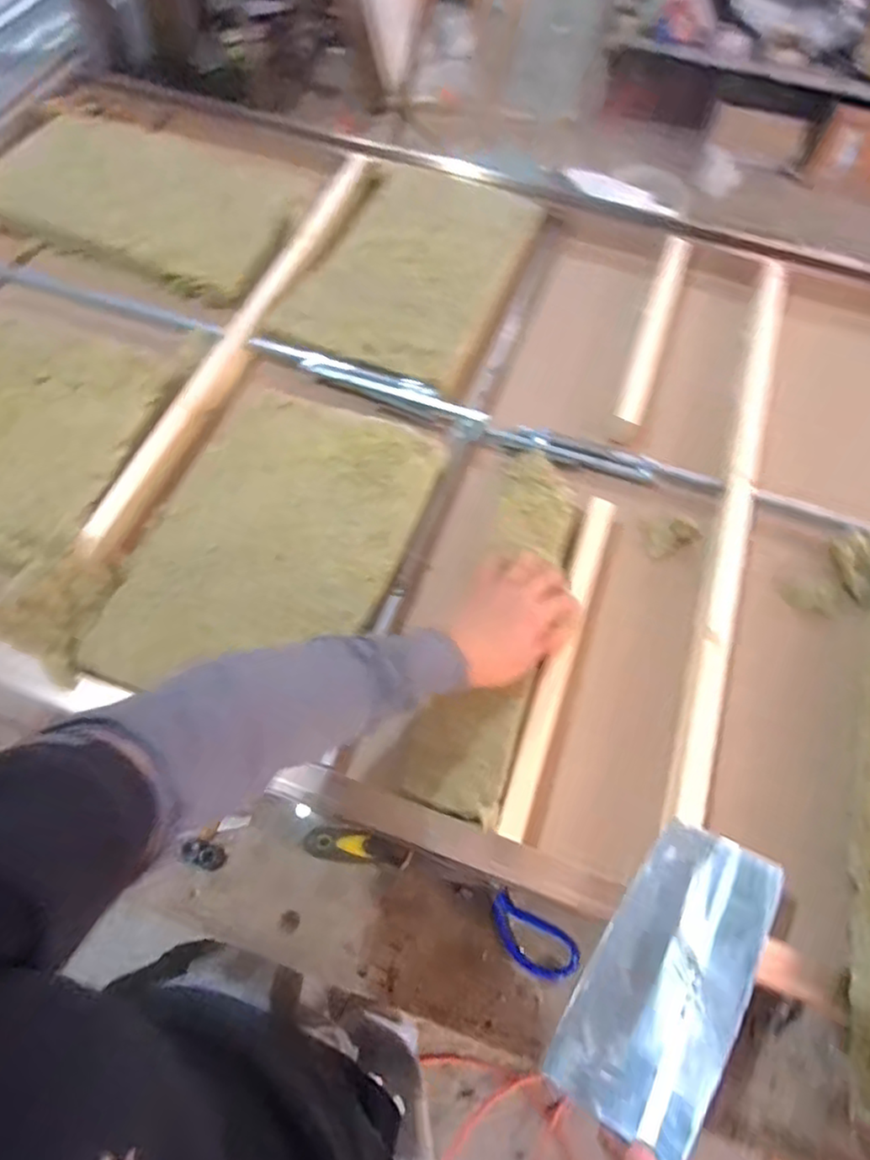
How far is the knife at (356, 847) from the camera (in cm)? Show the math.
Opposite edges: (303, 839), (410, 855)
Actual size parallel to the image plane ≈ 11.4 cm
Apparent size = sqrt((410 - 303)^2 + (855 - 839)^2) = 108 px
Focal length ≈ 640 px
Distance from the camera = focal length * actual size / apparent size = 640 * 11.4 / 108 = 67.6 cm
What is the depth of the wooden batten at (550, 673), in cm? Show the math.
Opposite edges: (603, 500), (508, 838)
Actual size parallel to the image plane ≈ 36.5 cm
Apparent size = sqrt((603 - 508)^2 + (838 - 500)^2) = 351 px
Distance from the camera = focal length * actual size / apparent size = 640 * 36.5 / 351 = 66.6 cm
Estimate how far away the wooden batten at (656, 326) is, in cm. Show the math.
Opposite edges: (680, 238), (620, 441)
Actual size parallel to the image plane ≈ 29.8 cm
Apparent size = sqrt((680 - 620)^2 + (441 - 238)^2) = 212 px
Distance from the camera = focal length * actual size / apparent size = 640 * 29.8 / 212 = 90.0 cm
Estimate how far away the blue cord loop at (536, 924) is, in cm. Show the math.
Opposite edges: (490, 907), (578, 969)
Actual size parallel to the image plane ≈ 10.9 cm
Apparent size = sqrt((578 - 490)^2 + (969 - 907)^2) = 108 px
Distance from the camera = focal length * actual size / apparent size = 640 * 10.9 / 108 = 64.6 cm
